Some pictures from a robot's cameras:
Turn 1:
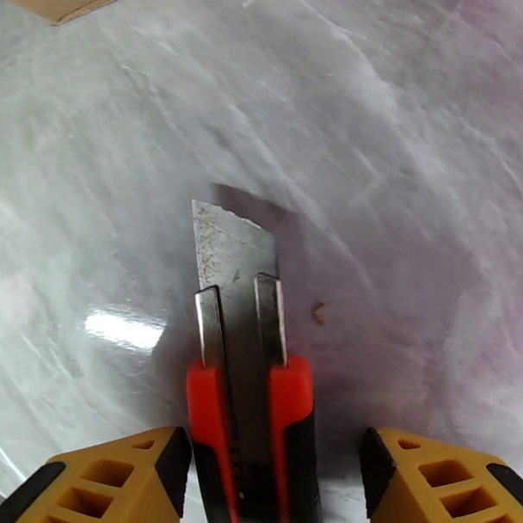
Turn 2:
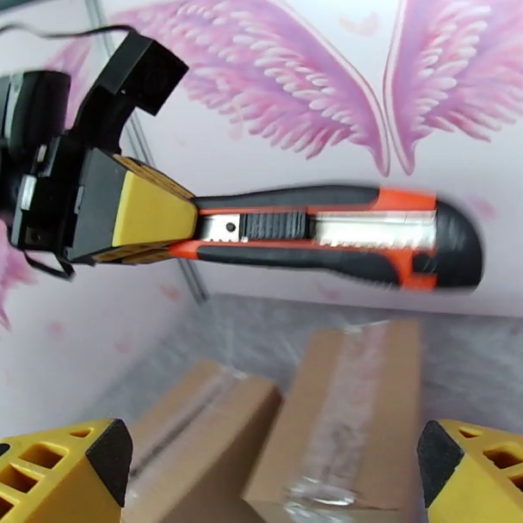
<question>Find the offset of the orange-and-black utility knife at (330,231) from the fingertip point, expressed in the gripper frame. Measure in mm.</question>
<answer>right by 21 mm, up by 29 mm, forward by 78 mm</answer>
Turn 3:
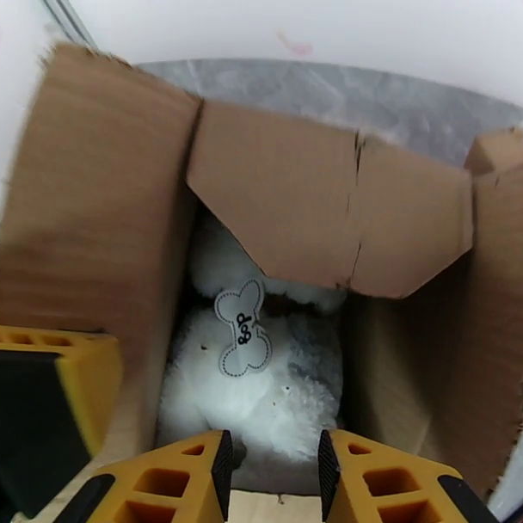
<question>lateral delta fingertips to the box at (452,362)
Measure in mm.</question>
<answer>right by 77 mm</answer>
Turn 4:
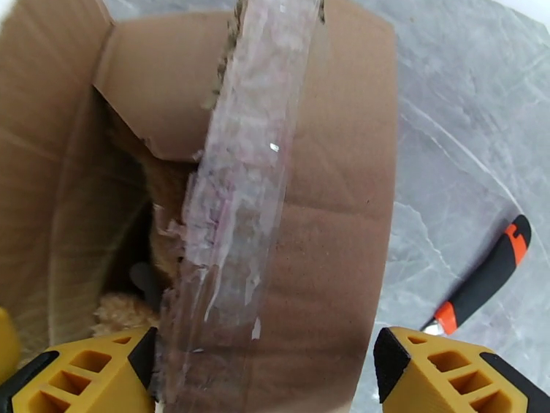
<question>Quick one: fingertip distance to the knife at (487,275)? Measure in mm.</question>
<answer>250 mm</answer>
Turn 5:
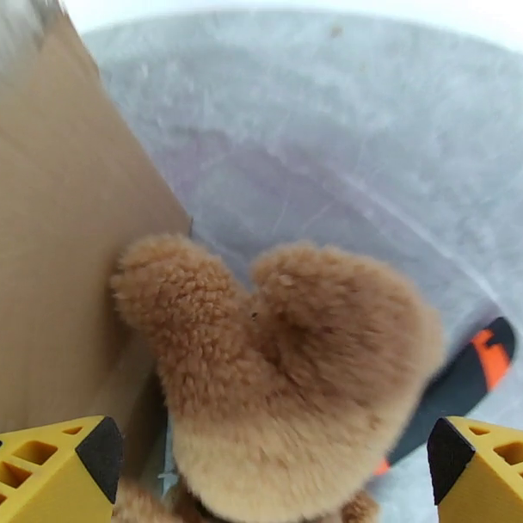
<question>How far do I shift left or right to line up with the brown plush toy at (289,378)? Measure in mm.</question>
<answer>right by 4 mm</answer>
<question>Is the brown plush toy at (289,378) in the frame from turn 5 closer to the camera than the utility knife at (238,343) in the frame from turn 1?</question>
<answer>no</answer>
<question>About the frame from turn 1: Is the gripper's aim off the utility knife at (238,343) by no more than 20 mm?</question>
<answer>no</answer>
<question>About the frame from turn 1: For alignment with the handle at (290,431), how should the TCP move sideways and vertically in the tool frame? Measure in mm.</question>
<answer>right by 2 mm, up by 19 mm</answer>
